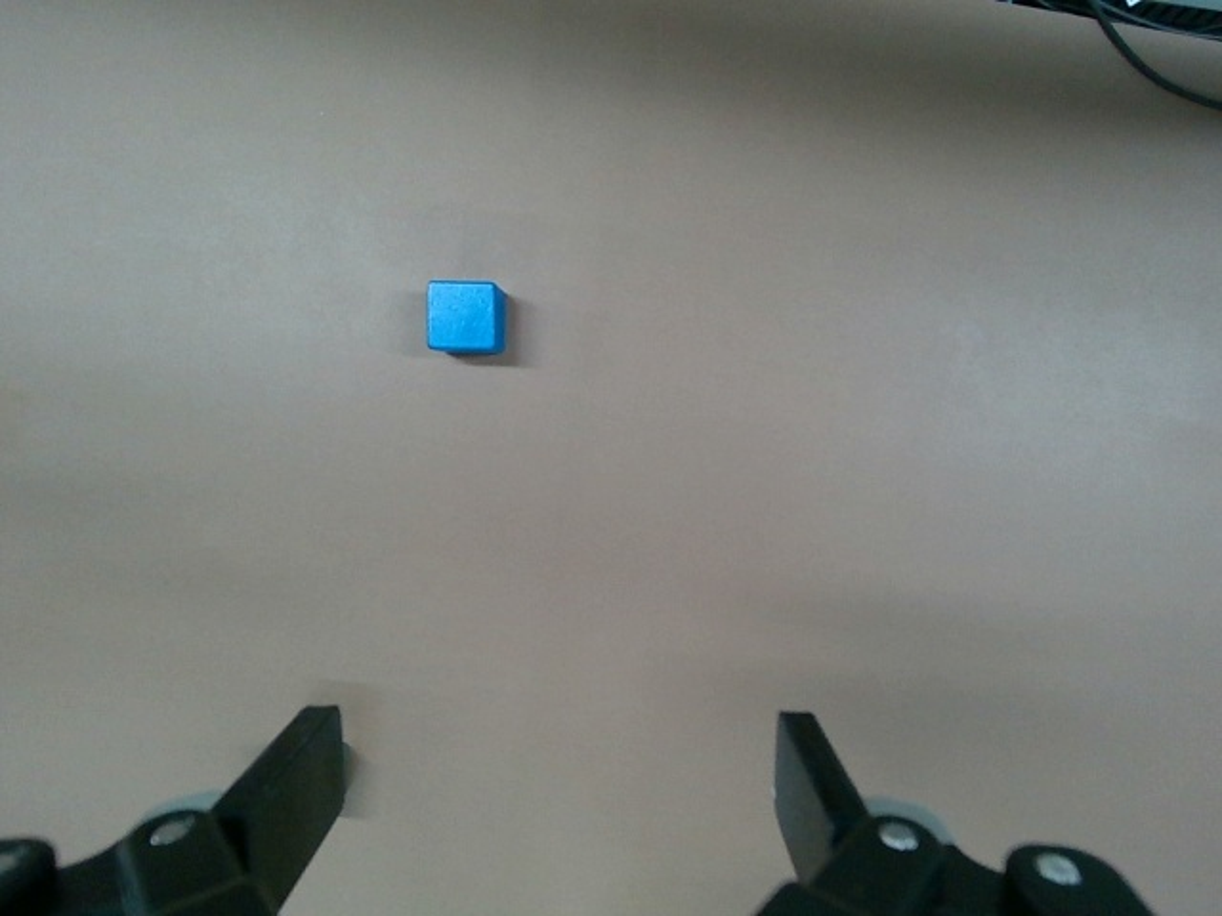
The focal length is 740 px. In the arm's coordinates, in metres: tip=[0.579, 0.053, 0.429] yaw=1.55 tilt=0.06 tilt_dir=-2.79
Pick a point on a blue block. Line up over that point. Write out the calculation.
Blue block: pixel (464, 306)
Going straight down, the gripper lands at: (609, 503)
Gap right in the image: about -0.101 m
Gap up in the image: about 0.151 m
Image right, in the arm's axes = (cos(yaw), sin(yaw)) = (cos(1.55), sin(1.55)) = (0.021, 1.000)
Image up, in the arm's axes = (-sin(yaw), cos(yaw)) = (-1.000, 0.021)
Move = gap right * image right + gap up * image up = -0.101 * (0.021, 1.000) + 0.151 * (-1.000, 0.021) = (-0.153, -0.098) m
Goal = tip + move = (0.579, 0.053) + (-0.153, -0.098) = (0.426, -0.045) m
Length of the move = sqrt((-0.153)^2 + (-0.098)^2) = 0.182 m
Lined up before moving (within 0.02 m)? 0.182 >= 0.02, so no
